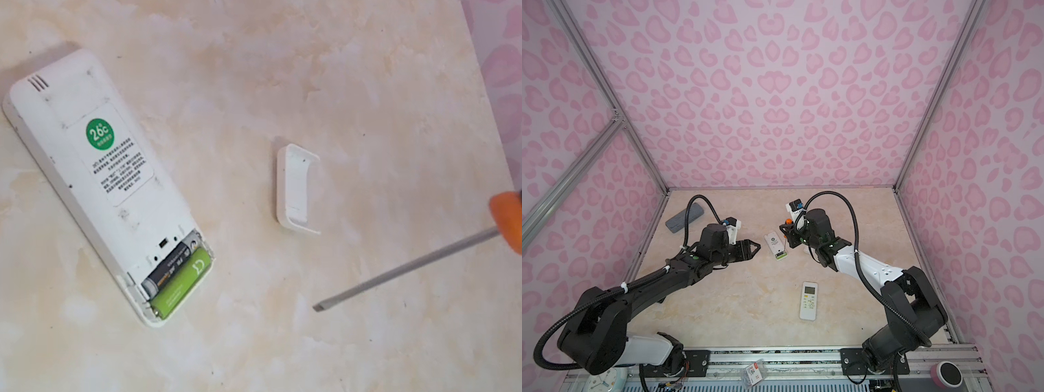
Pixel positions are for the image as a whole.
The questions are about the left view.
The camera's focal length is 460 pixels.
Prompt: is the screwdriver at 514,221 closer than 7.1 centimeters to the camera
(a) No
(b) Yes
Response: a

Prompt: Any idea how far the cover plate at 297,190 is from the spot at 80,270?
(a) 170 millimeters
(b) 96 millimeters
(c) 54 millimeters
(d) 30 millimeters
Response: a

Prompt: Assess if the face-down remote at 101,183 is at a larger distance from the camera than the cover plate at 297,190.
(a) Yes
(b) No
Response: b

